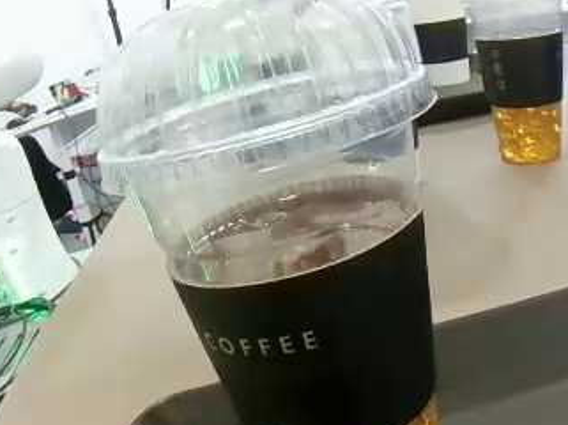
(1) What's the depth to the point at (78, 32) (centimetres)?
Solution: 265.9 cm
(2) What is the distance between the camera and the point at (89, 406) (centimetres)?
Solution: 34.6 cm
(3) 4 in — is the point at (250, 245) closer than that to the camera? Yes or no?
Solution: No
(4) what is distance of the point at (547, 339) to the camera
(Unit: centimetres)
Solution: 26.8 cm
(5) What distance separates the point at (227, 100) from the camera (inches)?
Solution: 5.5 in
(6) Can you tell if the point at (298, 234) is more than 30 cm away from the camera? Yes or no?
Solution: No
